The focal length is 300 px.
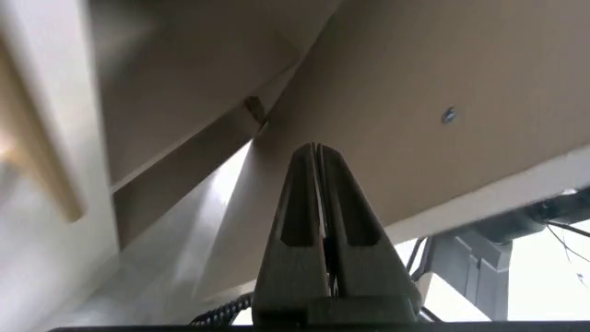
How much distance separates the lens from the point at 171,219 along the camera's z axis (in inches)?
28.10

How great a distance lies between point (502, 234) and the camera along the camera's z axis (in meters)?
0.43
